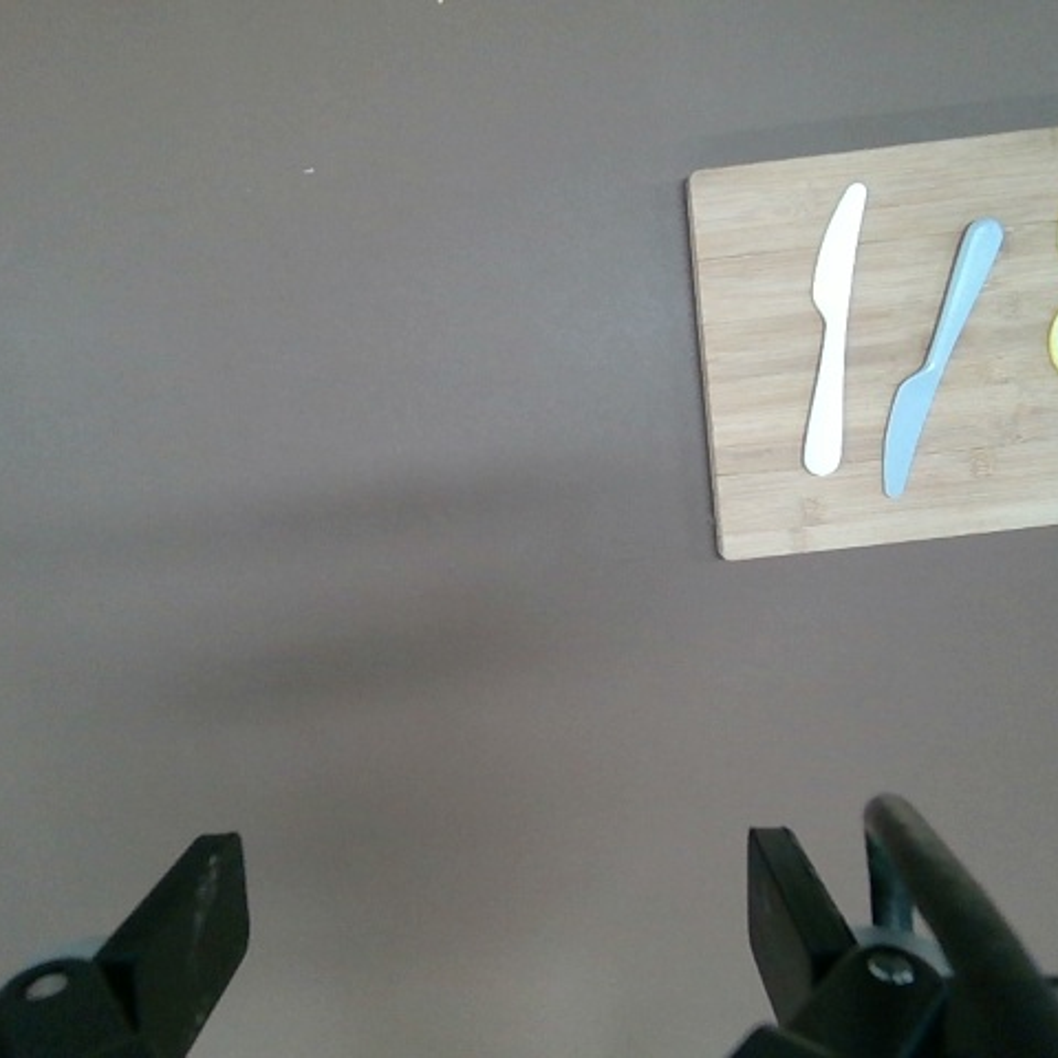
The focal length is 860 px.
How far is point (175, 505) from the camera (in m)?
0.551
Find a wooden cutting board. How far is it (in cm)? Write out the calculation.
Location: (1023, 446)
Edges: (961, 139), (1005, 527)
Size in the image = √((1005 - 961)² + (527 - 139)²) = 390 px
Real size ≈ 23.6 cm
Distance = focal length × real size / size in the image = 860 × 23.6 / 390 = 52.0 cm
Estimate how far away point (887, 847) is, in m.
0.123
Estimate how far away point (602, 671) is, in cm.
56.5
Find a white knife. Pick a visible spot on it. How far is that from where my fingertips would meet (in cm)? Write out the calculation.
Where the fingertips would meet: pixel (496, 843), depth ≈ 16.4 cm
White knife: pixel (843, 232), depth ≈ 50.5 cm
Ahead = object depth - fingertip depth = 50.5 - 16.4 = 34.1 cm
Right of the fingertips ≈ 18.4 cm
Down from the fingertips ≈ -23.8 cm
Straight-line distance = √(ahead² + right² + down²) = √(34.1² + 18.4² + (-23.8)²) = 45.5 cm
